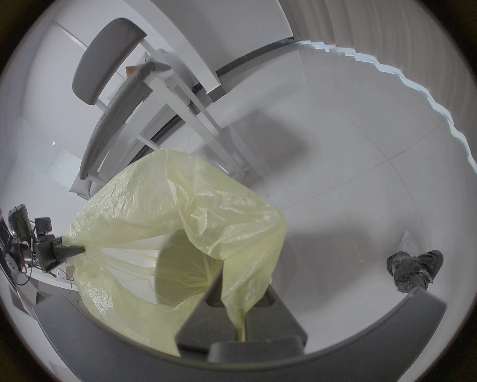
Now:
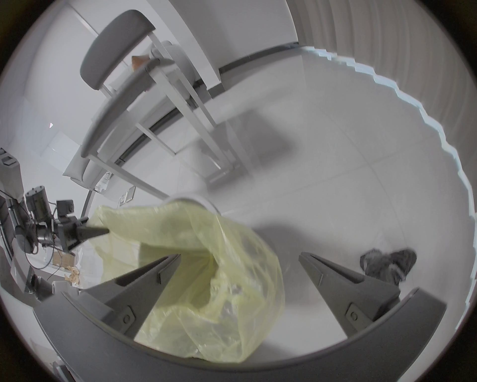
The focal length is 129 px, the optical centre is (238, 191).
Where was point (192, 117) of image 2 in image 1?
[195, 123]
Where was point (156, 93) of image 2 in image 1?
[155, 102]
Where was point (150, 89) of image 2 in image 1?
[147, 98]
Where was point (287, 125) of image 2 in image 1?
[297, 123]
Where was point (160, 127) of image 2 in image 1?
[162, 136]
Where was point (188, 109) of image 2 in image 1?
[190, 114]
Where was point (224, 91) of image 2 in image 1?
[225, 93]
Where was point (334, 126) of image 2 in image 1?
[347, 121]
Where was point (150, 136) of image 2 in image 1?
[152, 147]
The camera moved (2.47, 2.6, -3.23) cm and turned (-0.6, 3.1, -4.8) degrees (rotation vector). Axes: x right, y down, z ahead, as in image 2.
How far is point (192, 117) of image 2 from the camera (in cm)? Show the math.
Same point in image 1: (195, 123)
Lens distortion: too large to triangulate
Depth ≈ 30.9 cm
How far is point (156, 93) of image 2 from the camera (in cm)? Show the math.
Same point in image 1: (155, 102)
Lens distortion: too large to triangulate
Depth ≈ 23.1 cm
